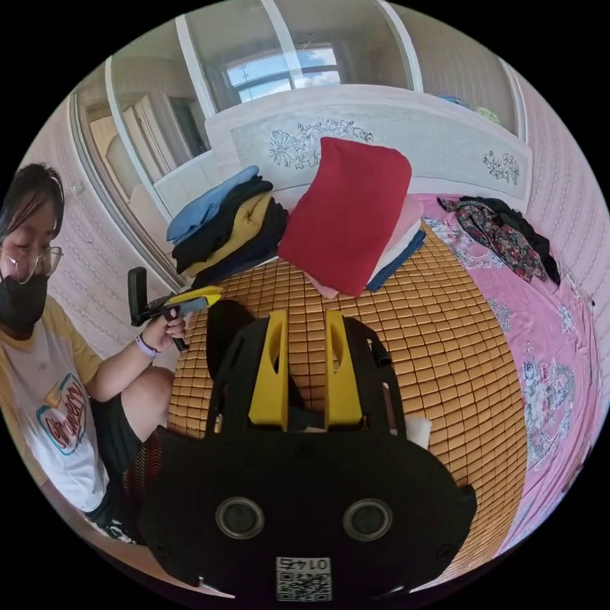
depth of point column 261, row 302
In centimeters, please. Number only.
54.1
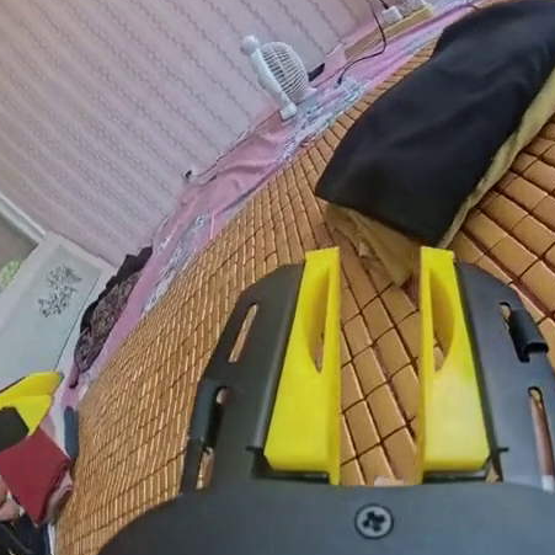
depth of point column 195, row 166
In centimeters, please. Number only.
235.5
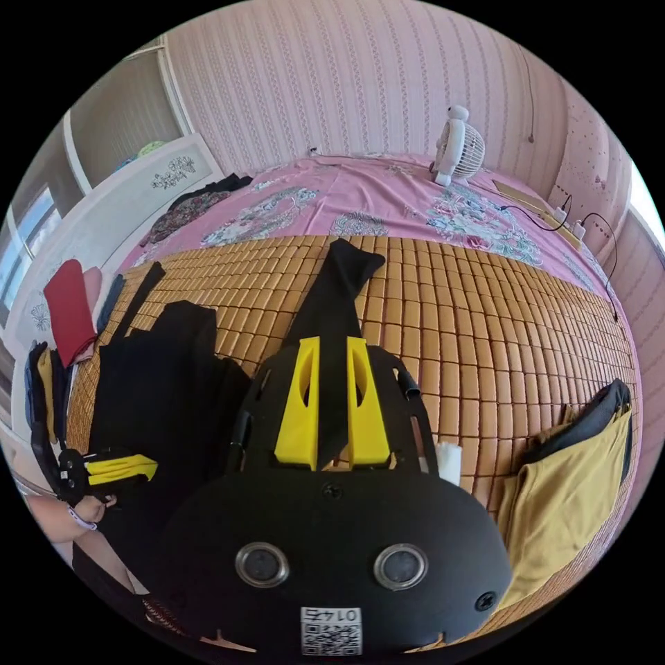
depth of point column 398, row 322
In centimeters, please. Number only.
26.0
